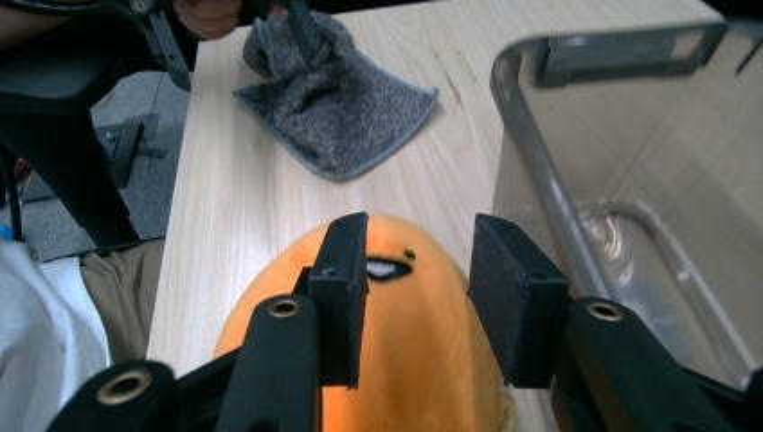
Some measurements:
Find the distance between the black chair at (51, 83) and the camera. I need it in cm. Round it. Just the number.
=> 33
